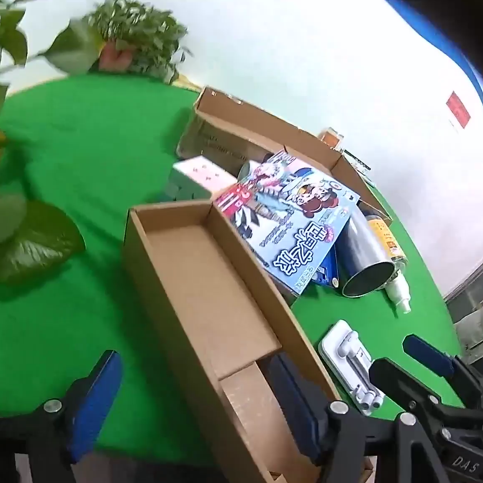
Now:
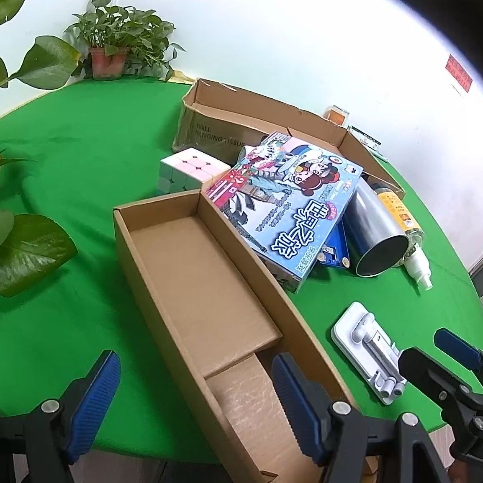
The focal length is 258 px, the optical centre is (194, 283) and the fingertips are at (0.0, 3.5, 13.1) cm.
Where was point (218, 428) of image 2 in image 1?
[228, 428]
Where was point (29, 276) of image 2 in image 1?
[32, 267]
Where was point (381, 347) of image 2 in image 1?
[363, 362]
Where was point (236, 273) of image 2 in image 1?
[241, 284]
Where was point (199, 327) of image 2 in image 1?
[209, 332]
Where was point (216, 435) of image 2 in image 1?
[220, 436]
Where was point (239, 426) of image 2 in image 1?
[244, 428]
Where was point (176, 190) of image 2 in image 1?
[186, 197]
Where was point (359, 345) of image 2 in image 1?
[344, 360]
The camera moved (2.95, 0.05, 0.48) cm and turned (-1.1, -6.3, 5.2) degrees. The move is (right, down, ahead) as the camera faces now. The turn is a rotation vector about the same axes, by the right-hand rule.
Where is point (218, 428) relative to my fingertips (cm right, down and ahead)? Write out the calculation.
In image 1: (228, 428)
Lens distortion: too large to triangulate
Depth: about 12.7 cm
Right of the camera: about 1.4 cm
Down from the camera: about 8.0 cm
From the fingertips = (right, down, depth) - fingertips = (1.4, 8.0, 12.7) - (0.0, 3.5, 13.1) = (1.4, 4.5, -0.4) cm
Would the fingertips close on that exact spot? no
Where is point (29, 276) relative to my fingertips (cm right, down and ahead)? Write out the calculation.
In image 1: (32, 267)
Lens distortion: too large to triangulate
Depth: about 18.4 cm
Right of the camera: about -13.8 cm
Down from the camera: about -0.6 cm
From the fingertips = (right, down, depth) - fingertips = (-13.8, -0.6, 18.4) - (0.0, 3.5, 13.1) = (-13.8, -4.1, 5.3) cm
Would the fingertips close on that exact spot? no
